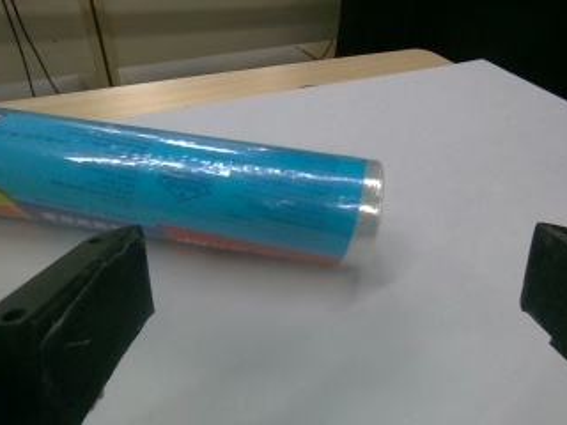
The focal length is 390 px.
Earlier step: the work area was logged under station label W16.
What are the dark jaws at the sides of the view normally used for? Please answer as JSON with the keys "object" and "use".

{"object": "gripper jaws", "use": "grasping and holding things"}

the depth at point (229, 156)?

roughly 193mm

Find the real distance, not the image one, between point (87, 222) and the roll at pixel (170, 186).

roughly 52mm

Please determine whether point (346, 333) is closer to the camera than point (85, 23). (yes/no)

yes

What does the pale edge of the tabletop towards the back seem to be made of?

It seems to be made of light-coloured wood.

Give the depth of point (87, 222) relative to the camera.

roughly 204mm

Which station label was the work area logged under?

Station label W16

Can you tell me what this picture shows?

A shiny blue cylinder with a silvery end lies on a white surface, with dark gripper fingers at the left and right edges of the view.

